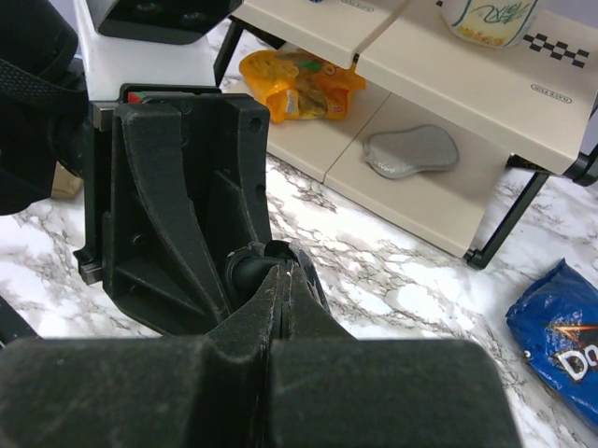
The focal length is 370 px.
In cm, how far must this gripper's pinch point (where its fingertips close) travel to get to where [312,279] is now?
1.5

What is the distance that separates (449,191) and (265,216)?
44.6 cm

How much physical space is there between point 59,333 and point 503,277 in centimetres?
59.2

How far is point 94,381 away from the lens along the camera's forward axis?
0.103 feet

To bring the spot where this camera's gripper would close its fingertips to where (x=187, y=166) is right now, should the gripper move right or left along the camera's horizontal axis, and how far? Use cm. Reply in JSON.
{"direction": "left", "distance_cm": 4.7}

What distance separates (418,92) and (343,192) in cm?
21.6

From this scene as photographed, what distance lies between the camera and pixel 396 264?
1.707 ft

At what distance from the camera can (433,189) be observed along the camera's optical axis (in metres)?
0.56

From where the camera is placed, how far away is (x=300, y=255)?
0.16 metres

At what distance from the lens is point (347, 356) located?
33 millimetres

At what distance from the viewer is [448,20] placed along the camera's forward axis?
1.375 ft

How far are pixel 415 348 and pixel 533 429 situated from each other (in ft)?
1.73

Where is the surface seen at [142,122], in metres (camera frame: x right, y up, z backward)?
(-0.057, 0.037, -0.130)

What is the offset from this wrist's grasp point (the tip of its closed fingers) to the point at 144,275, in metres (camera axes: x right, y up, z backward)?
(-0.065, -0.003, -0.017)

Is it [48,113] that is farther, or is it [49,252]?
[49,252]

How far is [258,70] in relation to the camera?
22.76 inches

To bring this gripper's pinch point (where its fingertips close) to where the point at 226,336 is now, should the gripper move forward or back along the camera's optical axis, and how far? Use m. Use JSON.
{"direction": "back", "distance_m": 0.070}

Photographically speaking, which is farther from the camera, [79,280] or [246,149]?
[79,280]

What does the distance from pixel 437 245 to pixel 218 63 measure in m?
0.45

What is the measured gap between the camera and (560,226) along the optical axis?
577 millimetres

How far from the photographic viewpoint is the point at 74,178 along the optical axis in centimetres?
51.8

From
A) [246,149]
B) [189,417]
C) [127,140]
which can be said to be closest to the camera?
[189,417]

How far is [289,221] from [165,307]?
370mm

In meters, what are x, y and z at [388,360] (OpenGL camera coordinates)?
(0.008, -0.012, -0.032)

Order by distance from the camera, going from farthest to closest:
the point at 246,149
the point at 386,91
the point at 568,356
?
the point at 386,91
the point at 568,356
the point at 246,149

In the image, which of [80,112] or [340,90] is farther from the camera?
[340,90]

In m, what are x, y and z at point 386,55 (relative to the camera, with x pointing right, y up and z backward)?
(0.089, 0.178, -0.381)
